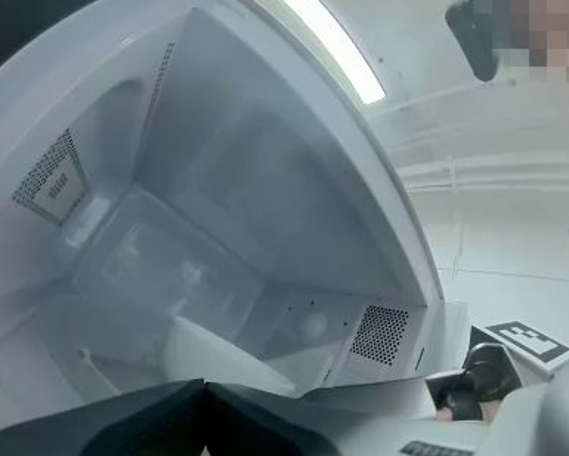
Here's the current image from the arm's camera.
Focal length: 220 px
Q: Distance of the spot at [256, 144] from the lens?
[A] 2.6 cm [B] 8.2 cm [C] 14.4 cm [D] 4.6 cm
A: C
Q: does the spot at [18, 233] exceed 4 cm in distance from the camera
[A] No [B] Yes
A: B
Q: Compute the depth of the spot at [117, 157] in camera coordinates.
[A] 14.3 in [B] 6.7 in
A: B
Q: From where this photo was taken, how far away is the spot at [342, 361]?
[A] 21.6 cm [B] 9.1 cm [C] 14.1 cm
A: A
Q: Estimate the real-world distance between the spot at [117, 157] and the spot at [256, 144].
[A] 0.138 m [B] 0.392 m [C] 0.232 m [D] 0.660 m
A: A
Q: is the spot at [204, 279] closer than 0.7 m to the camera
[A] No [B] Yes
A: B
